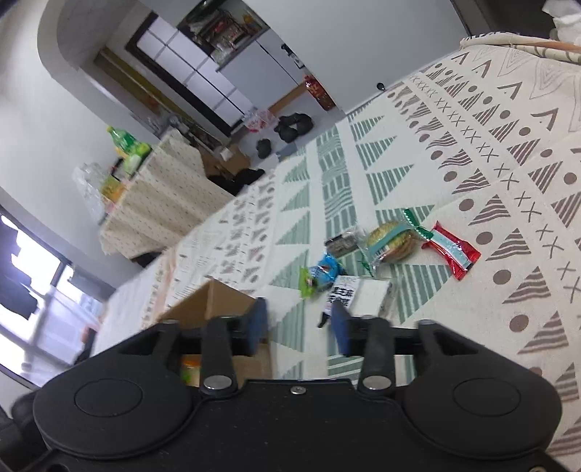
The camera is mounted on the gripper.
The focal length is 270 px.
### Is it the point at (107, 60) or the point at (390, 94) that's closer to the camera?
the point at (390, 94)

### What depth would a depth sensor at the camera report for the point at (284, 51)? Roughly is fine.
about 2.1 m

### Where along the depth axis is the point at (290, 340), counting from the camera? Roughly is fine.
about 0.3 m

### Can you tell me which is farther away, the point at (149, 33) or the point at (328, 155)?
the point at (149, 33)

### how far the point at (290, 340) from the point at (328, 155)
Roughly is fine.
about 0.3 m

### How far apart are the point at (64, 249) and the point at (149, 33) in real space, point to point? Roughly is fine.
about 2.6 m

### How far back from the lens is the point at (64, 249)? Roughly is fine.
about 1.3 m

